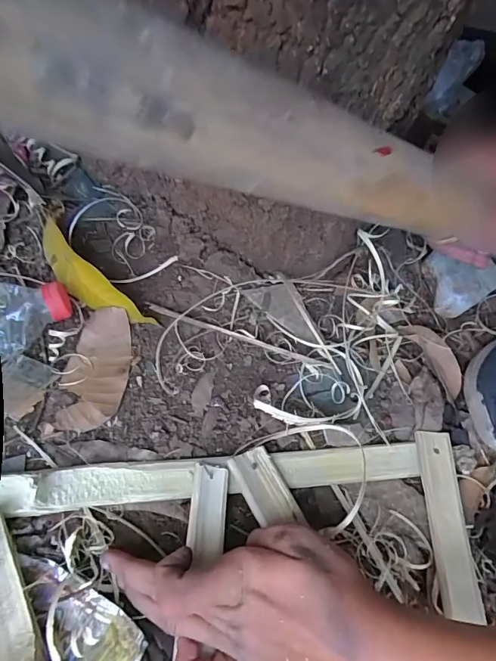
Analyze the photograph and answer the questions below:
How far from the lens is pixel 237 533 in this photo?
1.010 ft

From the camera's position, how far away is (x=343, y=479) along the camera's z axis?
1.100ft

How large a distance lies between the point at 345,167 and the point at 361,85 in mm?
119

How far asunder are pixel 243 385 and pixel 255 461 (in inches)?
2.69

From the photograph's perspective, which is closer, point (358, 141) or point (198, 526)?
point (358, 141)

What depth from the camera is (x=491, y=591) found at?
32.0cm

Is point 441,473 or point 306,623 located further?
point 441,473

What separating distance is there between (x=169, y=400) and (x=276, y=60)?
0.810 feet

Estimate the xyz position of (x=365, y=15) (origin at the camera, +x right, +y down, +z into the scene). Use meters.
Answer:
(0.063, -0.170, 0.232)

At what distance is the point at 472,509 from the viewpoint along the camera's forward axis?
1.104 ft

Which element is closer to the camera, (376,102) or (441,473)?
(376,102)

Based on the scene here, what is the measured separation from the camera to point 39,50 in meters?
0.104

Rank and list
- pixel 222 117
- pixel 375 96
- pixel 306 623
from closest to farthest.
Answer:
pixel 222 117, pixel 306 623, pixel 375 96

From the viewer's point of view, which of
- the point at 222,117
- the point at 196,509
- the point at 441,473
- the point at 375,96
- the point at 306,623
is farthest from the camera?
the point at 441,473

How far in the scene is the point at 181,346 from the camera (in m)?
0.363

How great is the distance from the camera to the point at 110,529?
0.975 feet

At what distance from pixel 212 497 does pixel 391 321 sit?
0.803 feet

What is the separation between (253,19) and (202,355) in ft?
0.773

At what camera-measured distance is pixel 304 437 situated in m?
0.354

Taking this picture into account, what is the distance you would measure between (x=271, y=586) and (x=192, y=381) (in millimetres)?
164

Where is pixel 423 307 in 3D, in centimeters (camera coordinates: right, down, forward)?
(17.8, -2.3, 43.6)

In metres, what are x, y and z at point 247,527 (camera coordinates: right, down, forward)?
(0.000, 0.143, 0.313)

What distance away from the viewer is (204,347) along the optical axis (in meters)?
0.371
